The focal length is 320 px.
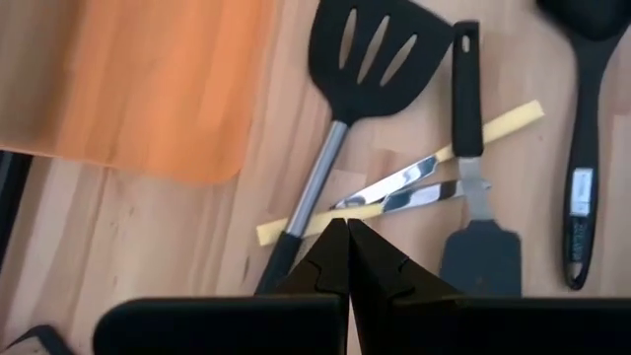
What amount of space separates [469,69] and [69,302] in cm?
39.8

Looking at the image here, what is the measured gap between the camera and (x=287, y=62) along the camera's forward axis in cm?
30.0

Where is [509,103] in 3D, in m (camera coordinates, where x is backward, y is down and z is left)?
(-0.308, -0.075, -0.186)

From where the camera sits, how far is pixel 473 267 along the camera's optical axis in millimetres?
258

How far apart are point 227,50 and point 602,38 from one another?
356 millimetres

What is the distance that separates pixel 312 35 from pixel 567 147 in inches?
10.48

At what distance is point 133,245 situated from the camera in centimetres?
27.6

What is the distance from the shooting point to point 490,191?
29.7 cm

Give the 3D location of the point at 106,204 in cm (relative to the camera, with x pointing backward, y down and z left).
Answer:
(-27.8, 2.1, 18.6)

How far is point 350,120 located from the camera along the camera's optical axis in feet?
0.946

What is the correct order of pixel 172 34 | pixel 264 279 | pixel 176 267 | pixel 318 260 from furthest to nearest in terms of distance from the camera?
pixel 172 34 > pixel 176 267 > pixel 264 279 > pixel 318 260

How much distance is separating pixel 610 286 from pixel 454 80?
0.241m

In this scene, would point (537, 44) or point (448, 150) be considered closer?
point (448, 150)

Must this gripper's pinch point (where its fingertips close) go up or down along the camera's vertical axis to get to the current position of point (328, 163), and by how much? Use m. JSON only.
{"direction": "up", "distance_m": 0.034}

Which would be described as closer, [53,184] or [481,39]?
[53,184]

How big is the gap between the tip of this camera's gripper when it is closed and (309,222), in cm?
16.0

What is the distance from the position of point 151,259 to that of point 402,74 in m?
0.275

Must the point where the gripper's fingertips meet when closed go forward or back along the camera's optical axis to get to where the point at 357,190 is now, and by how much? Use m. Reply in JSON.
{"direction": "forward", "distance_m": 0.182}

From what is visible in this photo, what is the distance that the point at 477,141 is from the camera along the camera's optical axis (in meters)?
0.274

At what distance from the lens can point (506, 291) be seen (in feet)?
0.859

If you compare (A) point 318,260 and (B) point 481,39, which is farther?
(B) point 481,39

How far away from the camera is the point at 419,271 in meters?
0.068

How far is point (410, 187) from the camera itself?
29.2 cm

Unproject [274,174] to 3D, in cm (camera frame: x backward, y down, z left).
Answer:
(-28.9, -0.6, 3.9)

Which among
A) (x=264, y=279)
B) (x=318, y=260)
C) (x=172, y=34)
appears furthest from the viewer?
(x=172, y=34)

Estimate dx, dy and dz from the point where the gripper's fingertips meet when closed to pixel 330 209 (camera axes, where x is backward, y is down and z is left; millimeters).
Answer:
(-176, 7, -1)

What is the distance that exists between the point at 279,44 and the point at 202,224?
0.181 metres
